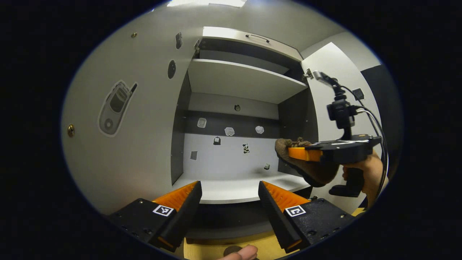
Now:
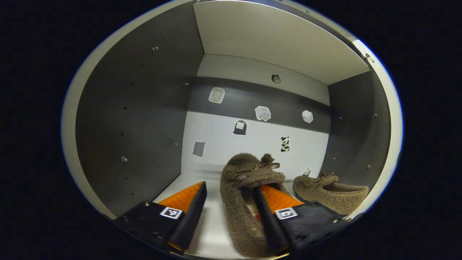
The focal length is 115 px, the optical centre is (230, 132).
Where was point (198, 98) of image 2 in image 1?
[191, 124]
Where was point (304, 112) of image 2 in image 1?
[256, 127]
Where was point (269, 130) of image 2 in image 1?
[235, 141]
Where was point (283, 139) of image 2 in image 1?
[244, 145]
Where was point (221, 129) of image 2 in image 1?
[206, 143]
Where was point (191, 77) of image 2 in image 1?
[185, 111]
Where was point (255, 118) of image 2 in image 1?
[225, 135]
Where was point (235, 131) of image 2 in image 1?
[214, 143]
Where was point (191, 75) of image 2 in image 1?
[185, 109]
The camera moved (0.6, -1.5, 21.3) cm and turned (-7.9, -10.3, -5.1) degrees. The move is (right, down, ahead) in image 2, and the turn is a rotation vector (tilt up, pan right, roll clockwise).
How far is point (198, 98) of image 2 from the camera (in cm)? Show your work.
In image 1: (191, 124)
Lens distortion: too large to triangulate
Depth by eye ≈ 28.5 cm
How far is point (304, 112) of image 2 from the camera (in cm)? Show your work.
In image 1: (256, 127)
Lens distortion: too large to triangulate
Depth by eye ≈ 29.5 cm
